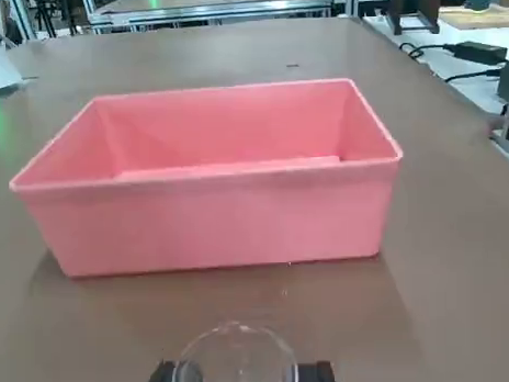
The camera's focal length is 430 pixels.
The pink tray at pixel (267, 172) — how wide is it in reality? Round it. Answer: 30 centimetres, roughly.
